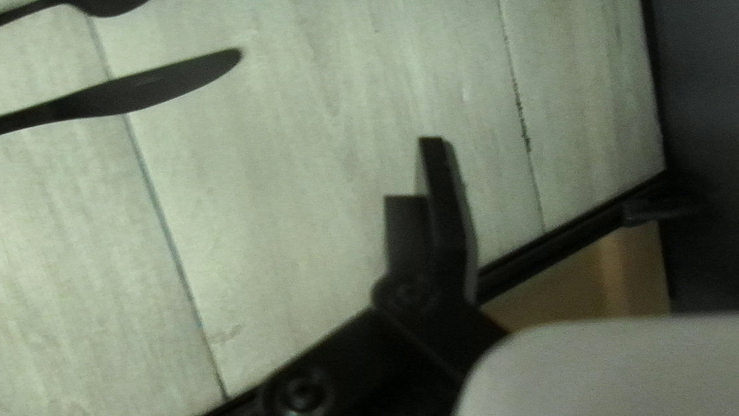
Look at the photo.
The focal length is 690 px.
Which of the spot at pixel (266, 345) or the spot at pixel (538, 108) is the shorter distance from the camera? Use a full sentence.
The nearer to the camera, of the spot at pixel (266, 345) and the spot at pixel (538, 108), is the spot at pixel (266, 345).
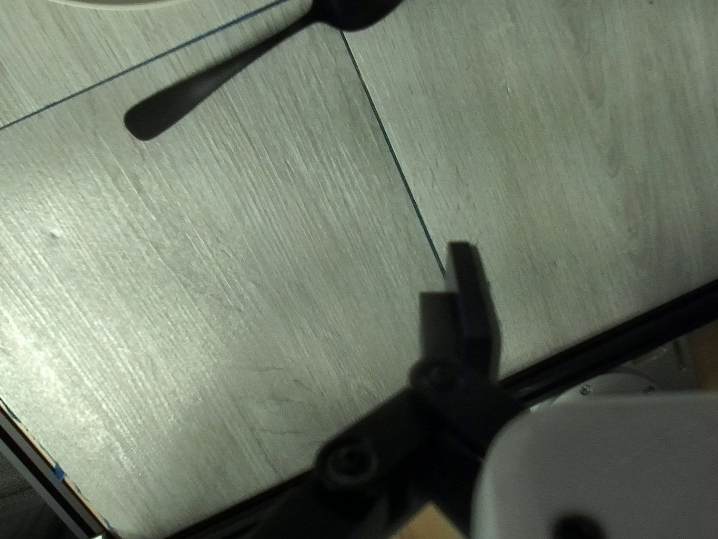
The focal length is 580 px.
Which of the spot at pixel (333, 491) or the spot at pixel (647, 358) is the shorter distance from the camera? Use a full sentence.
The nearer to the camera, of the spot at pixel (333, 491) and the spot at pixel (647, 358), is the spot at pixel (333, 491).
